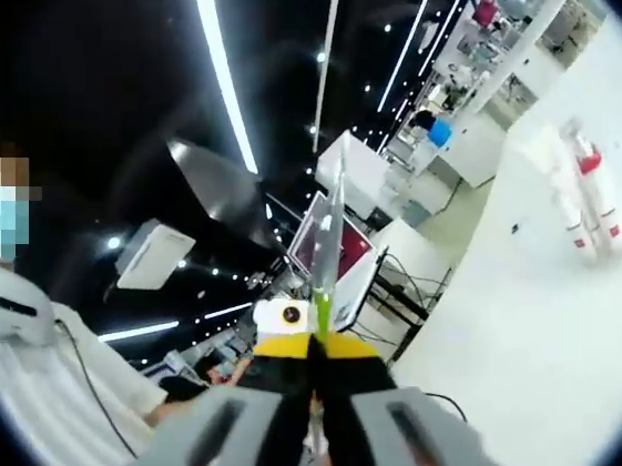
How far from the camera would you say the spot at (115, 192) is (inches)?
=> Close to 64.2 in.
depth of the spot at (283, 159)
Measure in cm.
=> 395.1 cm or so.
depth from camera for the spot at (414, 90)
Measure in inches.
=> That's 179.5 in.
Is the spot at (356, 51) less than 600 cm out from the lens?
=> Yes.
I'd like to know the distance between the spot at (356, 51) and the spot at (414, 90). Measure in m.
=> I'd say 2.444 m.
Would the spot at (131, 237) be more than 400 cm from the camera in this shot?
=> No.
